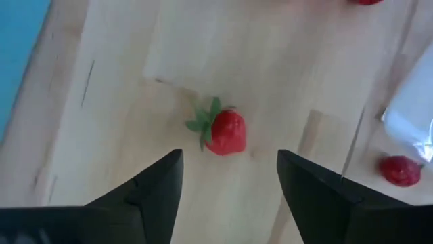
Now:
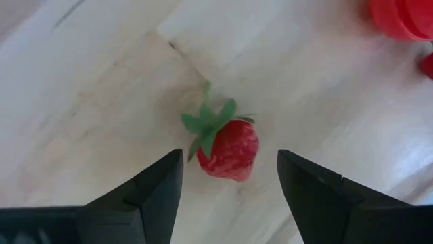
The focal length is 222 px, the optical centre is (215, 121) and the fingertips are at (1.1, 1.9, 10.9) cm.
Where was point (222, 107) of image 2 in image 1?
[210, 105]
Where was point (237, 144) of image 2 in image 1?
[230, 127]
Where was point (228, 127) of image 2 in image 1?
[218, 118]
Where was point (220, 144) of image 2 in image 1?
[217, 132]
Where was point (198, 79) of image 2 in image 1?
[185, 93]
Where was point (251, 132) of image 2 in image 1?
[236, 115]
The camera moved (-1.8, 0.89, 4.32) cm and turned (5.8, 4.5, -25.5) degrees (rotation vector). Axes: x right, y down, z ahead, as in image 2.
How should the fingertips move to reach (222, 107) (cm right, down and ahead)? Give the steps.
Match in image 1: (210, 105)
Lens distortion: small
With the camera's turn undone = (210, 105) rotated by (-5.8, -4.5, 25.5) degrees = (196, 122)
Disparity in x = 196 - 222 = -26 px
Pixels from centre = 196 - 215 = -19 px
Depth = (focal length × move right - pixels from centre × move ahead) / disparity = (222 × (-1.8) - (-19) × 4.32) / (-26) = (-399.6 - (-82.08)) / (-26) = -317.52 / (-26) = 12.2 cm
Right of the camera = (x - centre x) × depth / focal length = (222 - 215) × 12.2 / 222 = 0.4 cm
Down from the camera = (y - centre y) × depth / focal length = (107 - 121) × 12.2 / 222 = -0.8 cm
From the fingertips = (right, down, depth) - fingertips = (0.4, -0.8, 12.2) - (1.1, 1.9, 10.9) = (-0.7, -2.7, 1.3) cm
Between the fingers? no
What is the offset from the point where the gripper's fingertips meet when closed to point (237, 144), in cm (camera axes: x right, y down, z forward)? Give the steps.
Match in image 1: (230, 127)
Lens distortion: small
With the camera's turn undone = (230, 127) rotated by (-5.8, -4.5, 25.5) degrees = (204, 151)
Disparity in x = 204 - 237 = -33 px
Pixels from centre = 204 - 215 = -11 px
Depth = (focal length × move right - pixels from centre × move ahead) / disparity = (222 × (-1.8) - (-11) × 4.32) / (-33) = (-399.6 - (-47.52)) / (-33) = -352.08 / (-33) = 10.7 cm
Right of the camera = (x - centre x) × depth / focal length = (237 - 215) × 10.7 / 222 = 1.1 cm
Down from the camera = (y - centre y) × depth / focal length = (144 - 121) × 10.7 / 222 = 1.1 cm
From the fingertips = (right, down, depth) - fingertips = (1.1, 1.1, 10.7) - (1.1, 1.9, 10.9) = (0.0, -0.8, -0.2) cm
Between the fingers? yes
